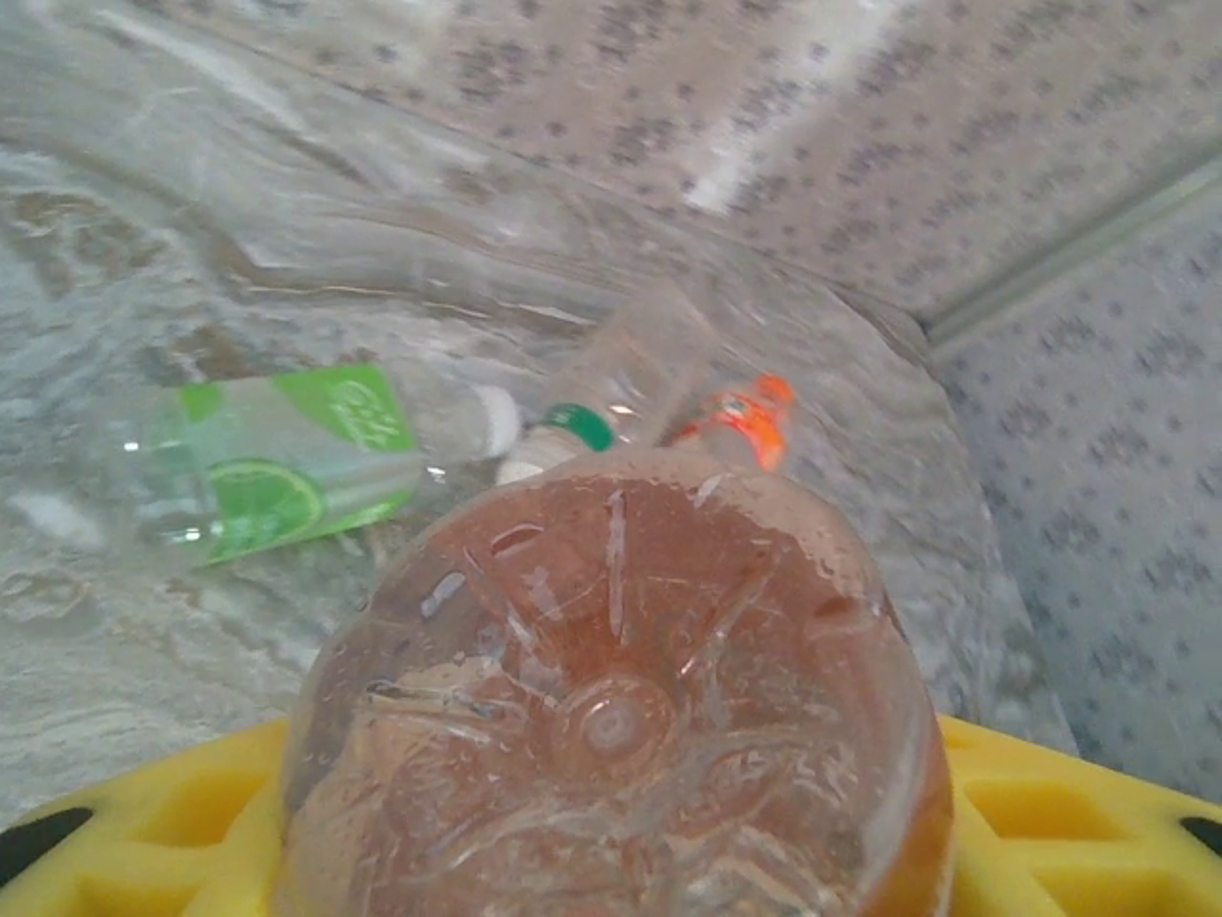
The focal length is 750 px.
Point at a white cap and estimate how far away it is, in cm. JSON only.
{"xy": [503, 411], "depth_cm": 33.1}
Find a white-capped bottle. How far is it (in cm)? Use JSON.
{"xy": [638, 367], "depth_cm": 38.6}
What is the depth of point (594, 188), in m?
0.517
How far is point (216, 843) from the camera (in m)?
0.060
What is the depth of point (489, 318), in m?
0.409
